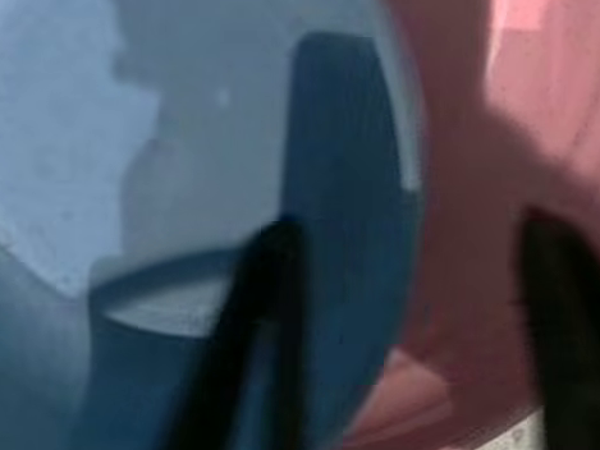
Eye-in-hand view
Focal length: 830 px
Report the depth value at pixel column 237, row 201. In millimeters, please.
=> 171 millimeters
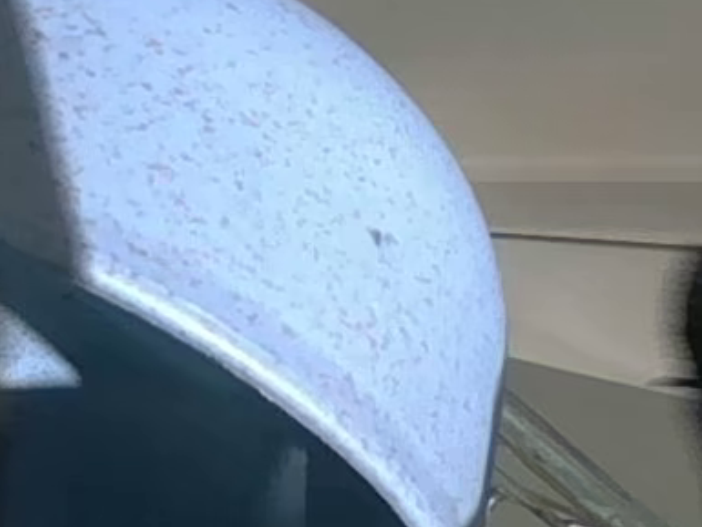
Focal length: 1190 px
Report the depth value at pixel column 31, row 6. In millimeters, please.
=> 100 millimeters
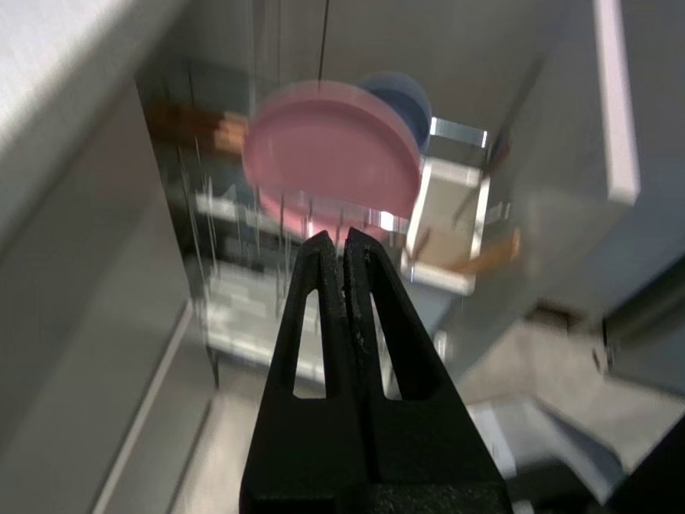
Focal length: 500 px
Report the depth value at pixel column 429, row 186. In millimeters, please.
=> 608 millimeters
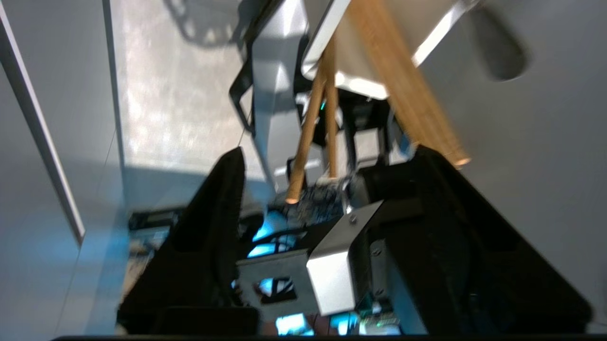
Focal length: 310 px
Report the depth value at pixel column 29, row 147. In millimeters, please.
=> 380 millimeters
